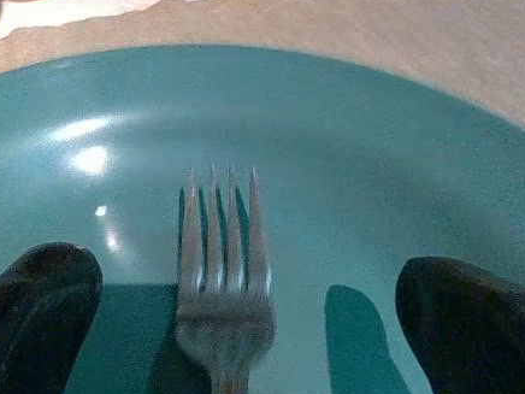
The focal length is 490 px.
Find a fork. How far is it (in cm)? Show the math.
Location: (223, 297)
Endpoints: (176, 341), (272, 341)
Size in pixels = 272 - 176 = 96 px
Physical size ≈ 2.3 cm
Depth = focal length * physical size / size in pixels = 490 * 2.3 / 96 = 11.7 cm
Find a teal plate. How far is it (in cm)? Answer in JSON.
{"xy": [382, 141], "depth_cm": 14.2}
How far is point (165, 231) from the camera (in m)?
0.14
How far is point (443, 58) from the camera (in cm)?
22.7
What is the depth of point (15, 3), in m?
0.28
